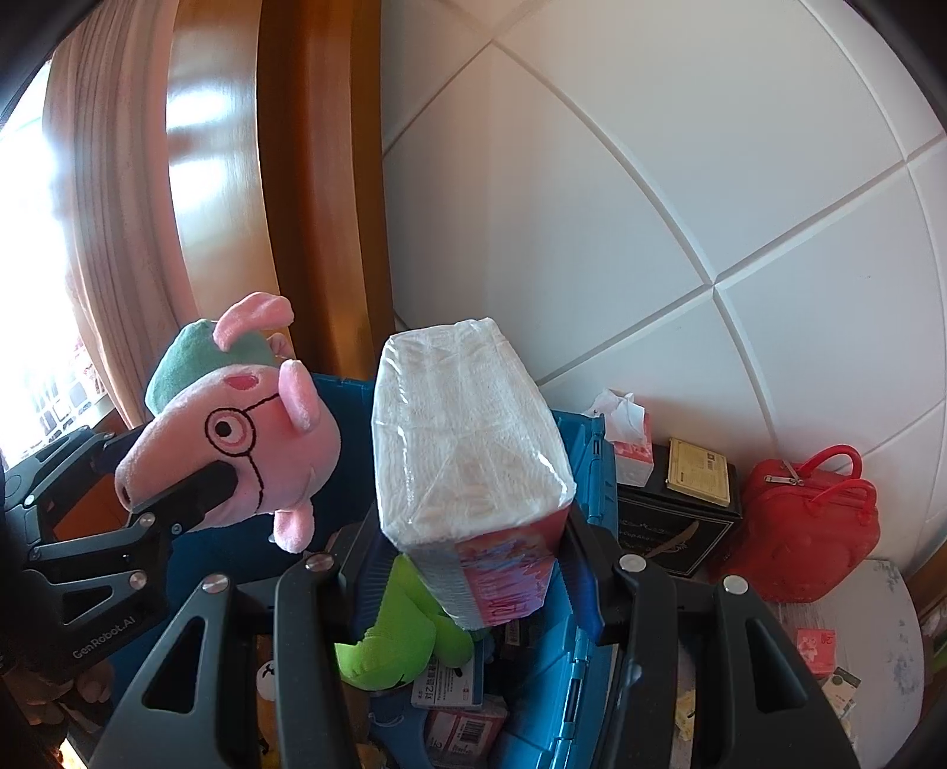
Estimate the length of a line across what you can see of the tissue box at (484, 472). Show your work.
Actual size ≈ 5.0 cm
Endpoints: (376, 492), (567, 457)
Size in the image = √((567 - 376)² + (492 - 457)²) = 194 px
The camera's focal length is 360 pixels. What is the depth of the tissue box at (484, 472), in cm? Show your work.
Depth = focal length × actual size / size in the image = 360 × 5.0 / 194 = 9.3 cm
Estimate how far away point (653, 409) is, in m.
0.503
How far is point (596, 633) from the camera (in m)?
0.063
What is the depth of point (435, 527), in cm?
8.1
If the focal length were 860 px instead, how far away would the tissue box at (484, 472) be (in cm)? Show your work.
Depth = focal length × actual size / size in the image = 860 × 5.0 / 194 = 22.2 cm
